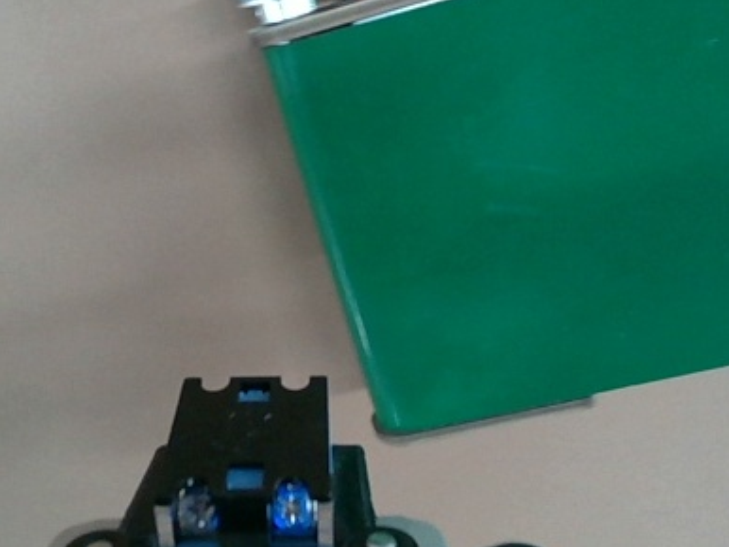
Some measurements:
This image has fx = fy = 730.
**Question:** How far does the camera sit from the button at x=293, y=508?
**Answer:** 0.116 meters

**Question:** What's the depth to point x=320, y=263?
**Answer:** 0.325 meters

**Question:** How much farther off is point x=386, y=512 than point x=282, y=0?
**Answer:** 0.171 meters

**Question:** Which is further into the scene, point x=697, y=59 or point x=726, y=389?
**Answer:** point x=726, y=389

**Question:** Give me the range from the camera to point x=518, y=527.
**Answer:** 0.392 meters

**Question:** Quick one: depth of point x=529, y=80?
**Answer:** 0.224 meters

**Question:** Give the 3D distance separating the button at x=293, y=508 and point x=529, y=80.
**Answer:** 0.157 meters

